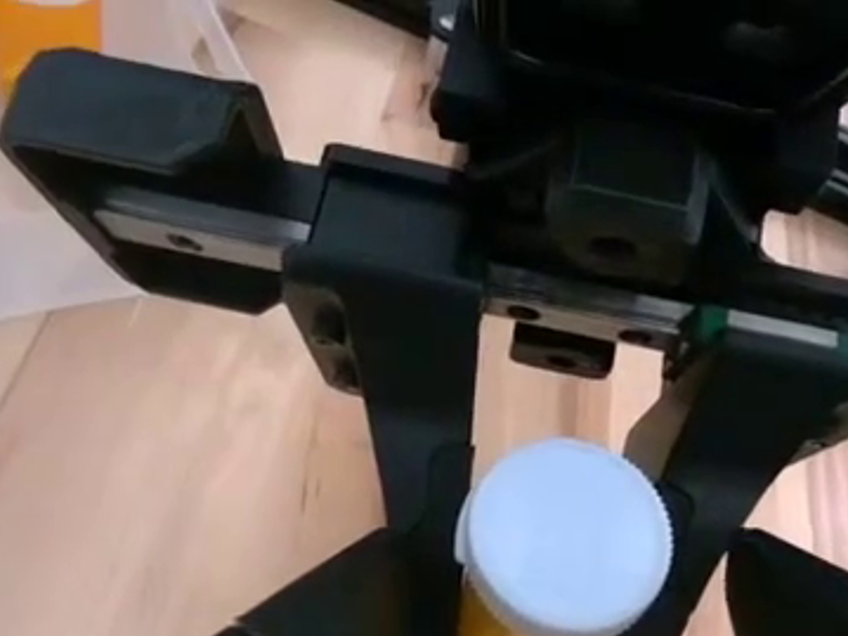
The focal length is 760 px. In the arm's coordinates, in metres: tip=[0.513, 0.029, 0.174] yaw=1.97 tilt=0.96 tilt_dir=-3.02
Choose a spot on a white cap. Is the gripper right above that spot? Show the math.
White cap: at (565, 530)
Going straight down, the gripper lands at: (577, 556)
Gap right in the image ~ -0.010 m
Gap up in the image ~ -0.005 m, after correcting for the viewing angle (in raw pixels, the point is above the landing spot)
Image right, in the arm's axes = (cos(yaw), sin(yaw)) = (cos(1.97), sin(1.97)) = (-0.389, 0.921)
Image up, in the arm's axes = (-sin(yaw), cos(yaw)) = (-0.921, -0.389)
Move = gap right * image right + gap up * image up = -0.010 * (-0.389, 0.921) + (-0.005) * (-0.921, -0.389) = (0.008, -0.007) m
Goal = tip + move = (0.513, 0.029) + (0.008, -0.007) = (0.521, 0.022) m
Length of the move = sqrt(0.008**2 + (-0.007)**2) = 0.011 m
Lined up (within 0.02 m)? 0.011 < 0.02, so yes
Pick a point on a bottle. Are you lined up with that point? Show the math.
Bottle: at (34, 31)
Going straight down, the gripper lands at: (577, 556)
Gap right in the image ~ -0.145 m
Gap up in the image ~ 0.213 m
Image right, in the arm's axes = (cos(yaw), sin(yaw)) = (cos(1.97), sin(1.97)) = (-0.389, 0.921)
Image up, in the arm's axes = (-sin(yaw), cos(yaw)) = (-0.921, -0.389)
Move = gap right * image right + gap up * image up = -0.145 * (-0.389, 0.921) + 0.213 * (-0.921, -0.389) = (-0.140, -0.216) m
Goal = tip + move = (0.513, 0.029) + (-0.140, -0.216) = (0.373, -0.187) m
Length of the move = sqrt((-0.140)**2 + (-0.216)**2) = 0.257 m
Lined up (within 0.02 m)? 0.257 >= 0.02, so no
